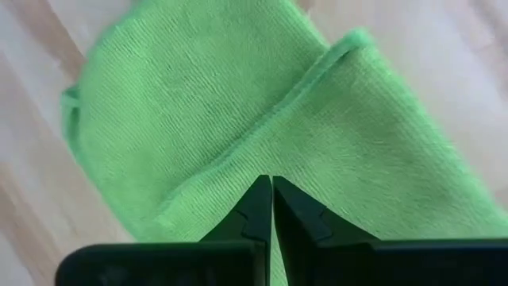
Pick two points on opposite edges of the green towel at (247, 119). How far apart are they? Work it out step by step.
Actual size ≈ 20.4 cm
Endpoints: (64, 122), (427, 117)
Apparent size = √((427 − 64)² + (122 − 117)²) = 363 px
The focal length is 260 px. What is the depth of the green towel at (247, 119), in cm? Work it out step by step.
Distance from the camera = focal length × actual size ÷ apparent size = 260 × 20.4 ÷ 363 = 14.6 cm
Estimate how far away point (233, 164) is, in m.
0.144
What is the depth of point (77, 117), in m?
0.159
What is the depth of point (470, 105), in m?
0.127
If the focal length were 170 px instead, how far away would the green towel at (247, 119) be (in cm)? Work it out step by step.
Distance from the camera = focal length × actual size ÷ apparent size = 170 × 20.4 ÷ 363 = 9.6 cm
